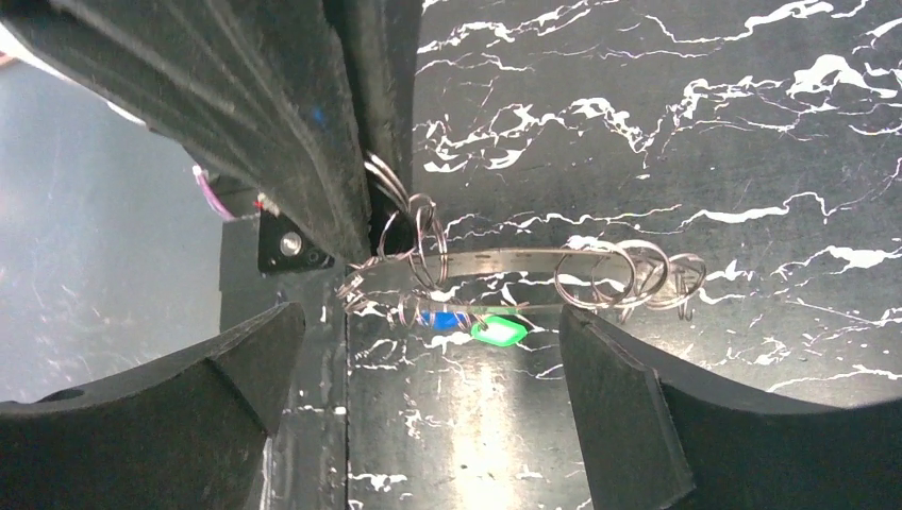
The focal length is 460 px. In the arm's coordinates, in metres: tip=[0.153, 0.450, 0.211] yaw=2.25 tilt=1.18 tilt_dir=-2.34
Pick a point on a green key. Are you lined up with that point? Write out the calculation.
Green key: at (498, 330)
Spot straight below the gripper: (514, 358)
Offset right in the image: about -0.011 m
Offset up in the image: about 0.019 m
Image right, in the arm's axes = (cos(yaw), sin(yaw)) = (cos(2.25), sin(2.25)) = (-0.628, 0.778)
Image up, in the arm's axes = (-sin(yaw), cos(yaw)) = (-0.778, -0.628)
Move = offset right * image right + offset up * image up = -0.011 * (-0.628, 0.778) + 0.019 * (-0.778, -0.628) = (-0.008, -0.020) m
Goal = tip + move = (0.153, 0.450) + (-0.008, -0.020) = (0.145, 0.430) m
Length of the move = sqrt((-0.008)^2 + (-0.020)^2) = 0.022 m
Lined up (within 0.02 m)? 0.022 >= 0.02, so no
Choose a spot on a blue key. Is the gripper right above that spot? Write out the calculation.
Blue key: at (438, 317)
Spot straight below the gripper: (514, 358)
Offset right in the image: about -0.055 m
Offset up in the image: about 0.031 m
Image right, in the arm's axes = (cos(yaw), sin(yaw)) = (cos(2.25), sin(2.25)) = (-0.628, 0.778)
Image up, in the arm's axes = (-sin(yaw), cos(yaw)) = (-0.778, -0.628)
Move = offset right * image right + offset up * image up = -0.055 * (-0.628, 0.778) + 0.031 * (-0.778, -0.628) = (0.010, -0.062) m
Goal = tip + move = (0.153, 0.450) + (0.010, -0.062) = (0.163, 0.388) m
Length of the move = sqrt(0.010^2 + (-0.062)^2) = 0.063 m
Lined up (within 0.02 m)? 0.063 >= 0.02, so no
